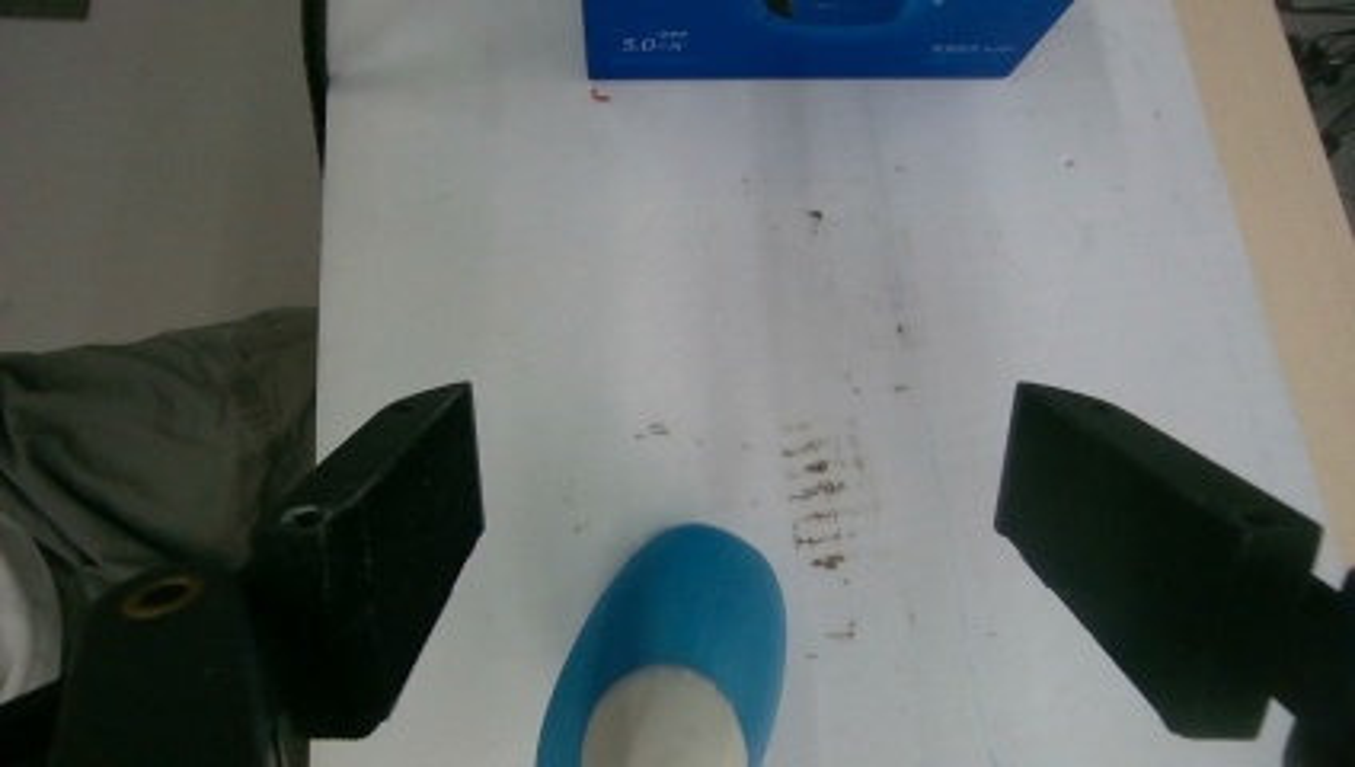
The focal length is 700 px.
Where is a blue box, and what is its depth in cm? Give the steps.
Position in the image: (656, 39)
Edges: (586, 39), (1037, 39)
Apparent size = 1037 - 586 = 451 px
True size ≈ 24.1 cm
Depth = focal length · true size / apparent size = 700 · 24.1 / 451 = 37.4 cm
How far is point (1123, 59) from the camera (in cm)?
41.3
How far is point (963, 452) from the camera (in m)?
0.35
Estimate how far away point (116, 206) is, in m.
1.01
